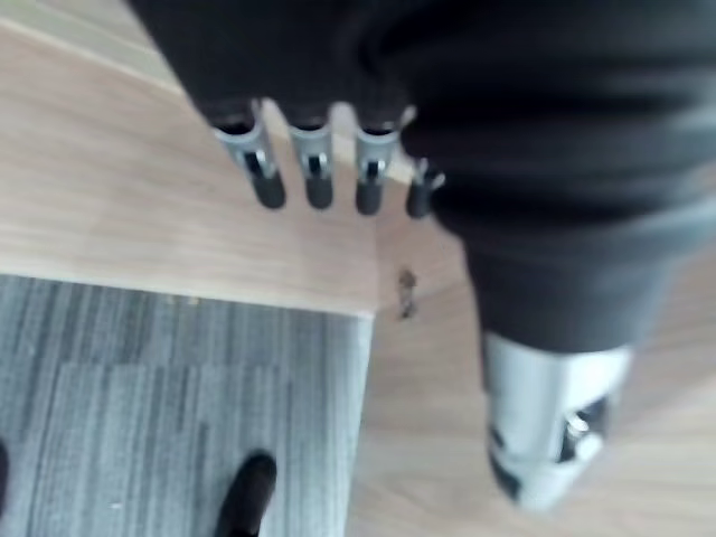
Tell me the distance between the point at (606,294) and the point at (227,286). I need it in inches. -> 23.0
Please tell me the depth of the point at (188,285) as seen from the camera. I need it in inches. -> 21.5
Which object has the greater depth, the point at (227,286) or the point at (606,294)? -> point at (227,286)
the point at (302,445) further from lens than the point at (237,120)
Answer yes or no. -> yes
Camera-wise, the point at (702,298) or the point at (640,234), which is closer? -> point at (640,234)
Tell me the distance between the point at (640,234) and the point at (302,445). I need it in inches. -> 27.9
